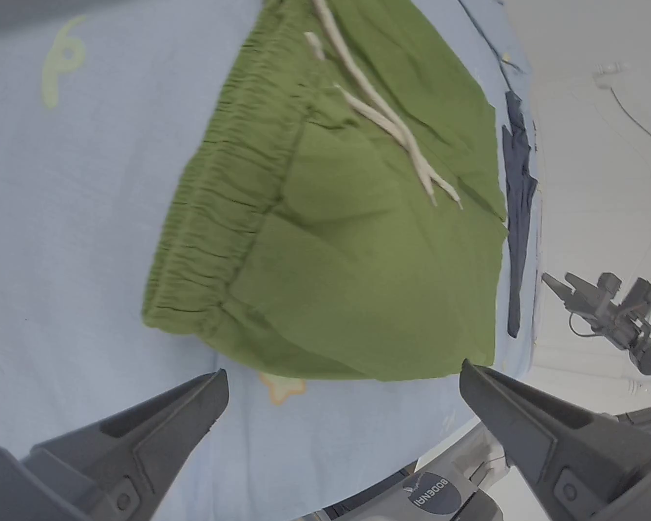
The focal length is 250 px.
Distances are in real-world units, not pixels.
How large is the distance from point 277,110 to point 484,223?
14.35 inches

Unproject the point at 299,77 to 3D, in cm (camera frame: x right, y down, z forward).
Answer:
(-1.4, -8.9, 10.6)

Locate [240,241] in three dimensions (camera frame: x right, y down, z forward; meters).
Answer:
(-0.037, -0.008, 0.106)

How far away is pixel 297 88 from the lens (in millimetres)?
105

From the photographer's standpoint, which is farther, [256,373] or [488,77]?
[488,77]

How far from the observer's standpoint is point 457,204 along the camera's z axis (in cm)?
27.7

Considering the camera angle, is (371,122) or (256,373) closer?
(256,373)

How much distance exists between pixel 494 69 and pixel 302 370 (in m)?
0.845

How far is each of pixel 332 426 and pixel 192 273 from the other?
15.4 cm

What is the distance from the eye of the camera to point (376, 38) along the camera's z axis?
0.142m

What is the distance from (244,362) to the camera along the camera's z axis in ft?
0.409

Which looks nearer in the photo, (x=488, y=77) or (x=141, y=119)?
(x=141, y=119)

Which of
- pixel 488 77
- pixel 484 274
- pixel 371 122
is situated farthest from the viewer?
pixel 488 77

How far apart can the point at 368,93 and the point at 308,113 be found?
78mm

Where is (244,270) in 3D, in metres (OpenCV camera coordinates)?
(-0.036, 0.005, 0.111)

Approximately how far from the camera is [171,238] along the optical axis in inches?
4.01

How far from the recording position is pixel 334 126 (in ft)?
0.369

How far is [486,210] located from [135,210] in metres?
0.420

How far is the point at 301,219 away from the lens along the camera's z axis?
0.116 meters

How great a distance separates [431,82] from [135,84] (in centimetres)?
23.3

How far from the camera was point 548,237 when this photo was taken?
786 mm

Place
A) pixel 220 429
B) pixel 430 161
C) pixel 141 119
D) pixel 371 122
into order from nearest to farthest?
pixel 141 119
pixel 220 429
pixel 371 122
pixel 430 161

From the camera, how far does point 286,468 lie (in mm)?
148
